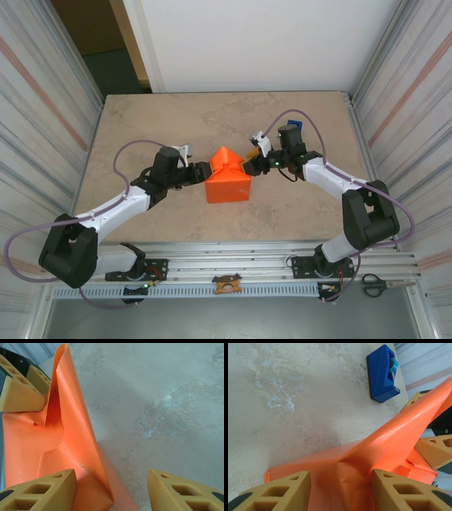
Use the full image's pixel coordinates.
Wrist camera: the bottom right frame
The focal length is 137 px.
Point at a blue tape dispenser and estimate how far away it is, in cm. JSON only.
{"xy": [382, 374], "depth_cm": 38.3}
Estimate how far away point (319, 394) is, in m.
0.272
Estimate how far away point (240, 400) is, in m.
0.179
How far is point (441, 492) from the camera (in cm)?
6.1
